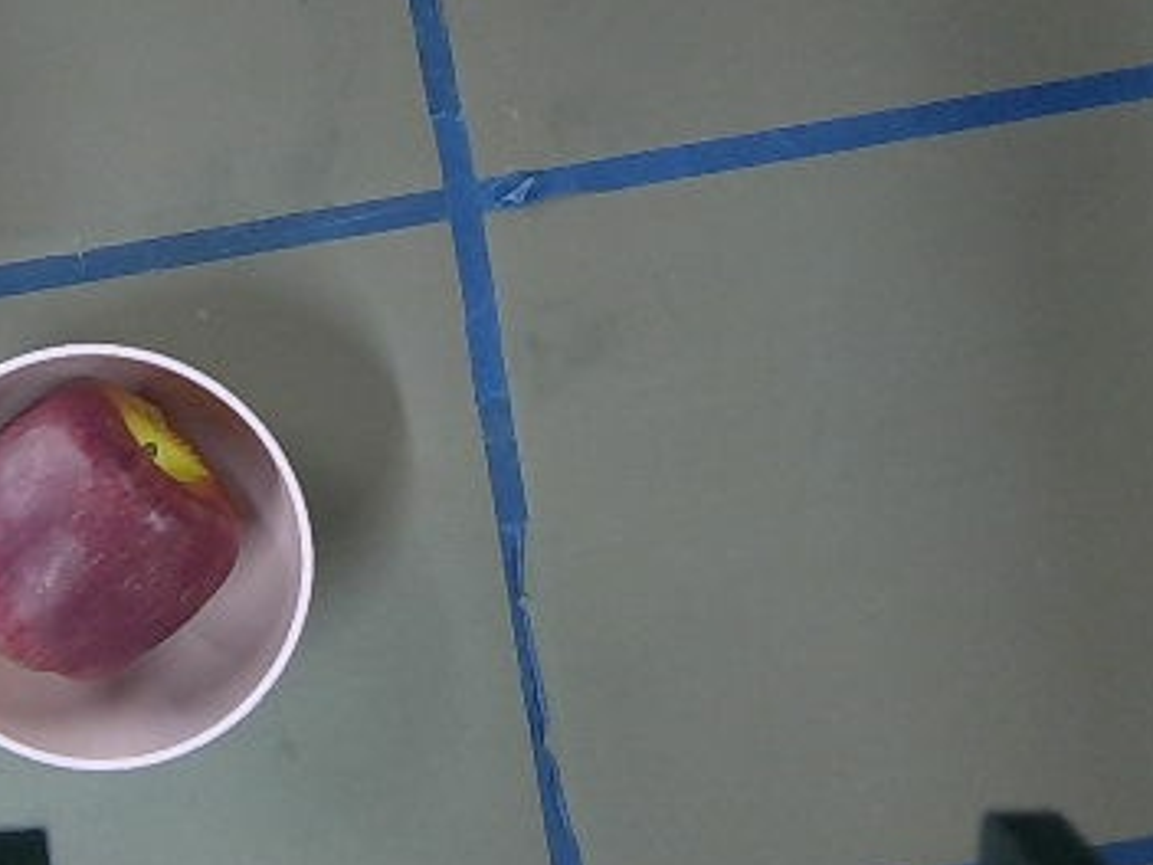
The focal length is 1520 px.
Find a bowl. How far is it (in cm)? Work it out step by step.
Pixel: (194, 683)
Edges: (96, 345), (96, 768)
Size in pixels = 768 - 345 = 423 px
Actual size ≈ 11.9 cm
Depth = focal length · actual size / size in pixels = 1520 · 11.9 / 423 = 42.8 cm
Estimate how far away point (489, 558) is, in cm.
47.1
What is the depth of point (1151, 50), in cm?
45.1
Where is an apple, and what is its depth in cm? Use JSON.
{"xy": [93, 532], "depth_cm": 41.4}
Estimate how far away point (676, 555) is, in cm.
46.9
